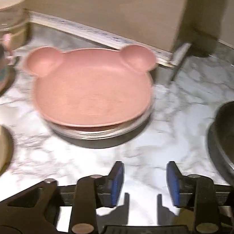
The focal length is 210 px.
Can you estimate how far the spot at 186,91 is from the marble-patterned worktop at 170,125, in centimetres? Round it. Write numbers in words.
Eleven centimetres

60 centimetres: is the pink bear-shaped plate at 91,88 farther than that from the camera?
No

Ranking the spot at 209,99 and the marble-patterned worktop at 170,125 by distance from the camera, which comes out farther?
The spot at 209,99

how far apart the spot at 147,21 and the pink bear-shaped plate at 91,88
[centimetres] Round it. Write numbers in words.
Seventeen centimetres

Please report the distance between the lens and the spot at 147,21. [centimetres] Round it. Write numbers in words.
Thirty-eight centimetres

